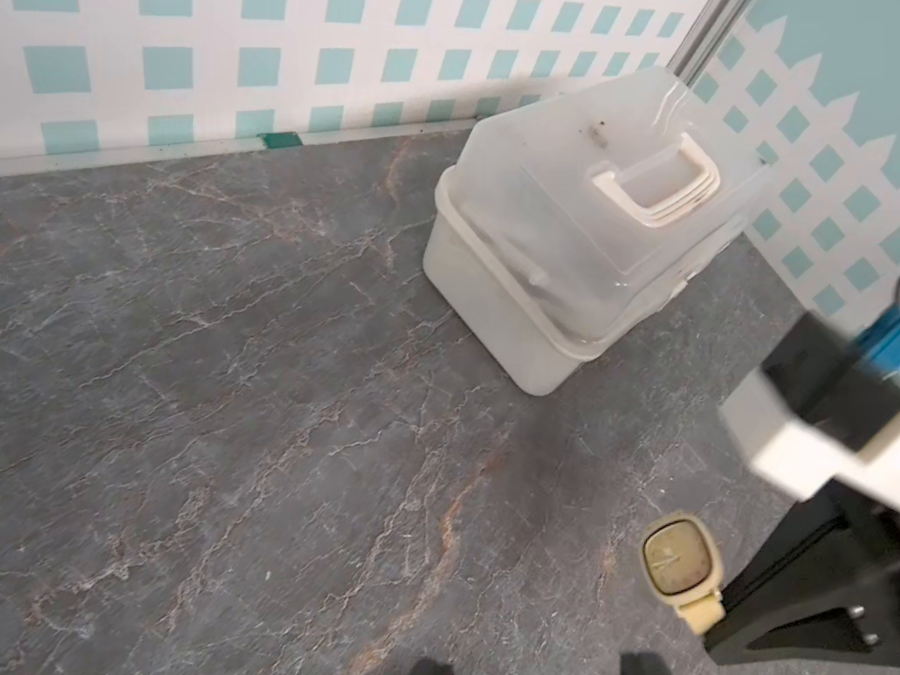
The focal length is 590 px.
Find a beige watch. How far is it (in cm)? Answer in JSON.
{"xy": [681, 550], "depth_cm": 26.6}
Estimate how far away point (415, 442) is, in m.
0.374
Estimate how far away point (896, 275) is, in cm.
69.5
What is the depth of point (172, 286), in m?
0.356
